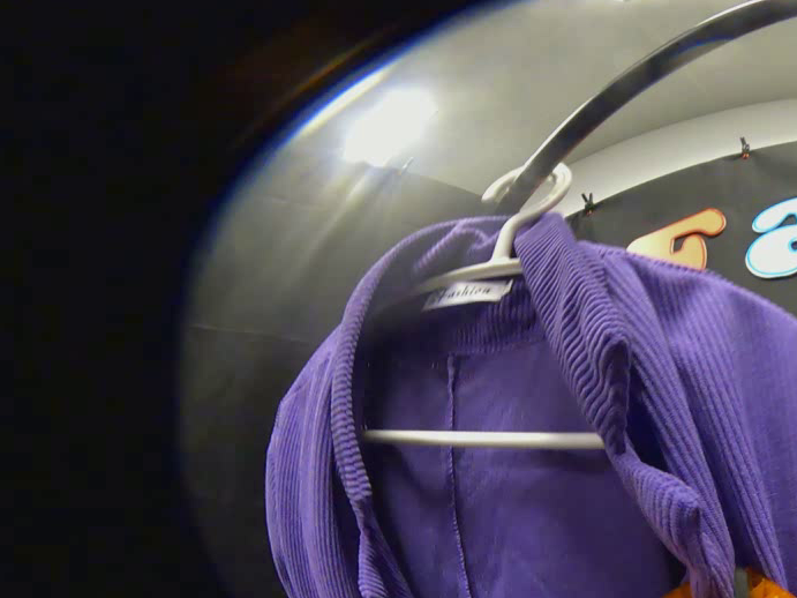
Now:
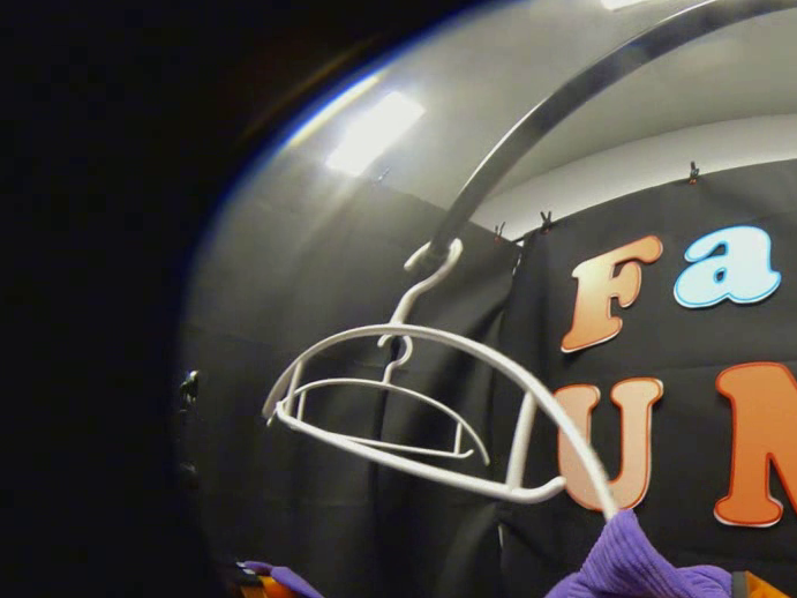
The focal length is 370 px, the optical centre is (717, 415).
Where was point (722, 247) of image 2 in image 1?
[792, 217]
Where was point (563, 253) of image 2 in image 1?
[612, 232]
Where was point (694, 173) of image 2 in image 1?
[746, 148]
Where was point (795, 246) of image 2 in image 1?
out of view
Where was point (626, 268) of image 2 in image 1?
[688, 242]
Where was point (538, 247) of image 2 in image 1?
[582, 228]
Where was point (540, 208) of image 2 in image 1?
[579, 191]
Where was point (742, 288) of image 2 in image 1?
out of view
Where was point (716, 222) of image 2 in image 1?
[780, 193]
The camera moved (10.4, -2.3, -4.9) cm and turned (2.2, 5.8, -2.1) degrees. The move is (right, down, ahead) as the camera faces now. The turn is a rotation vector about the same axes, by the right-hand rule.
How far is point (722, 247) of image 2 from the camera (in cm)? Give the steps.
Same point in image 1: (792, 217)
Lens distortion: too large to triangulate
Depth by eye ≈ 78.7 cm
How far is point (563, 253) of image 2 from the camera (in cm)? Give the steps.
Same point in image 1: (612, 232)
Lens distortion: too large to triangulate
Depth by eye ≈ 99.9 cm
